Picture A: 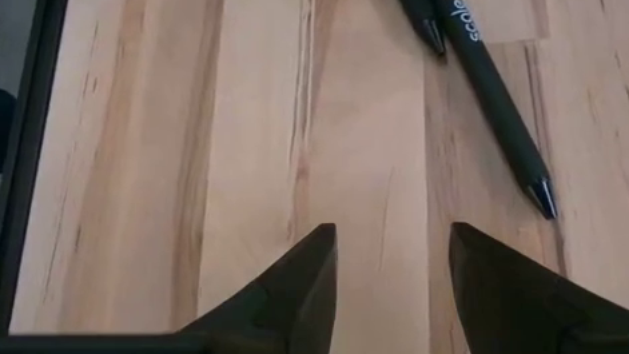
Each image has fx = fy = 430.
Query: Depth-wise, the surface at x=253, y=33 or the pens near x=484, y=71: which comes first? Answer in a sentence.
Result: Depth-wise, of the surface at x=253, y=33 and the pens near x=484, y=71, the nearer is the pens near x=484, y=71.
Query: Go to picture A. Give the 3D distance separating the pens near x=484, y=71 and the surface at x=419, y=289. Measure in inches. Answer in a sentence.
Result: distance from the pens near x=484, y=71 to the surface at x=419, y=289 is roughly 3.0 in
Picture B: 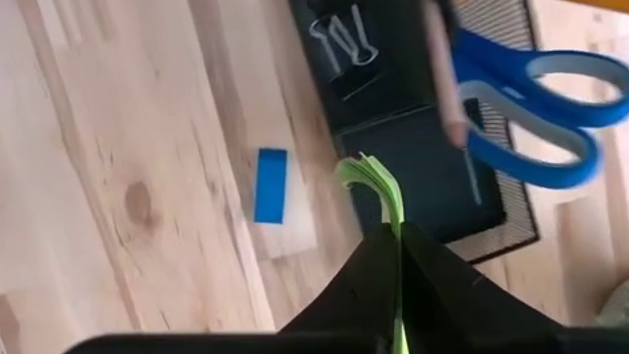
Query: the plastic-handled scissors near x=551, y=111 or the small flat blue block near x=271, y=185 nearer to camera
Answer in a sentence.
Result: Of the plastic-handled scissors near x=551, y=111 and the small flat blue block near x=271, y=185, the shallower in depth is the plastic-handled scissors.
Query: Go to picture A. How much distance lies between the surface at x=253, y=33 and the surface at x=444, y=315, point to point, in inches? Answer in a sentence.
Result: The actual distance between the surface at x=253, y=33 and the surface at x=444, y=315 is close to 5.3 in.
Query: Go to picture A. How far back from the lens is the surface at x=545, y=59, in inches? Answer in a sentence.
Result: The surface at x=545, y=59 appears at a camera distance of 5.5 in.
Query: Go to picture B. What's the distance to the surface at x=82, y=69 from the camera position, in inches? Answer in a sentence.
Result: Looking through the camera, the surface at x=82, y=69 is about 11.0 in away.
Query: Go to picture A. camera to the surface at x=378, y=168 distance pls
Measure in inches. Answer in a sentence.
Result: Along the camera's viewing axis, the surface at x=378, y=168 is 6.1 in out.
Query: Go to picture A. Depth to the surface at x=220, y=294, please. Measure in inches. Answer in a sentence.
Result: Measured from the camera, the surface at x=220, y=294 is 6.7 in away.
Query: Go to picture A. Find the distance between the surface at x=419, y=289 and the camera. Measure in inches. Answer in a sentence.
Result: The surface at x=419, y=289 has a depth from the camera of 5.6 in.
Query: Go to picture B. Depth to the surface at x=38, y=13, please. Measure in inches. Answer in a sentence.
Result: From where the picture was taken, the surface at x=38, y=13 is about 10.7 in away.
